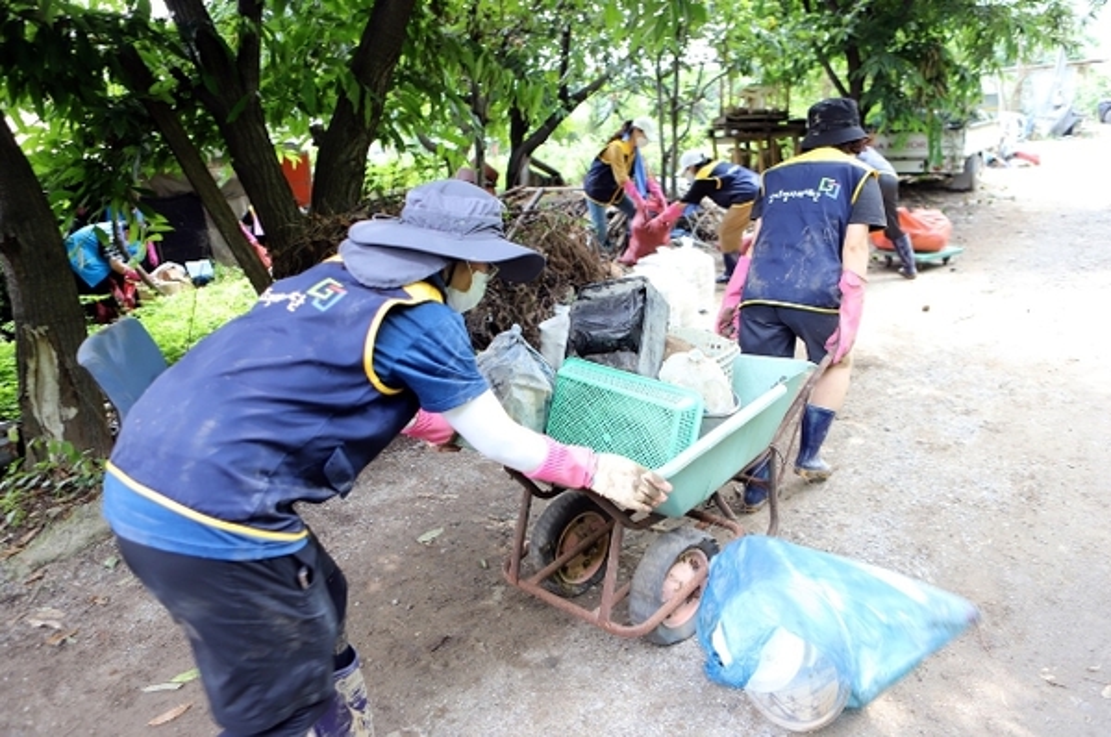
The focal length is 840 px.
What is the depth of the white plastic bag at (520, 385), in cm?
286.3
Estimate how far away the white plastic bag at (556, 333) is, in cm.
313.1
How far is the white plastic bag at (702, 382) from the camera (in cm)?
302.0
